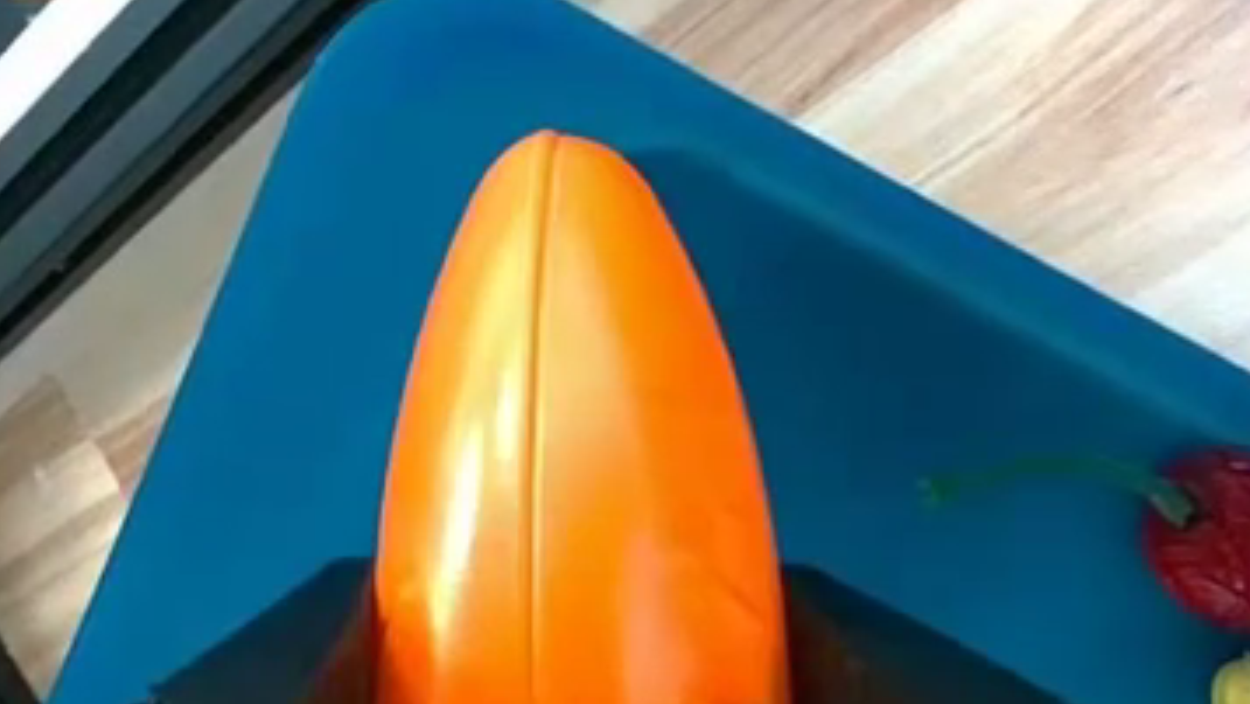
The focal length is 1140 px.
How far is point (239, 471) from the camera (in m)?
0.137
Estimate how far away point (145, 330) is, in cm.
20.8
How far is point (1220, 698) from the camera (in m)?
0.143
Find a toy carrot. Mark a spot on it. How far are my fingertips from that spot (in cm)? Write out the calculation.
Where the fingertips would meet: at (570, 614), depth ≈ 11.0 cm
Toy carrot: at (568, 523), depth ≈ 9.2 cm
Forward = object depth - fingertip depth = 9.2 - 11.0 = -1.8 cm
Right of the fingertips ≈ -0.2 cm
Down from the fingertips ≈ -1.0 cm
Total distance = √(forward² + right² + down²) = √((-1.8)² + (-0.2)² + (-1.0)²) = 2.1 cm
